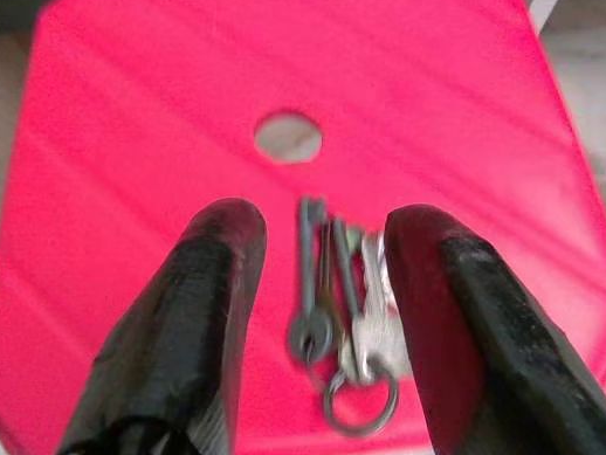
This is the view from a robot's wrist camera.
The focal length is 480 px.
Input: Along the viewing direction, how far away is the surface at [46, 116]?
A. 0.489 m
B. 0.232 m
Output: B
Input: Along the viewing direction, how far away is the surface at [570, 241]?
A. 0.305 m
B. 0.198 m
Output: B
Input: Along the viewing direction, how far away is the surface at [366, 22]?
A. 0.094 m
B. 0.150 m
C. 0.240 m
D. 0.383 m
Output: C
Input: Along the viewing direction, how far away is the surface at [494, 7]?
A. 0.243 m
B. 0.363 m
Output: A
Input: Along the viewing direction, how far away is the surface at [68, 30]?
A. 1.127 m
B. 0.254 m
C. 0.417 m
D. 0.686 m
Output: B
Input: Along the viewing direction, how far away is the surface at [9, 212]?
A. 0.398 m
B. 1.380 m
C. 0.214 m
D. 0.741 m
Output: C
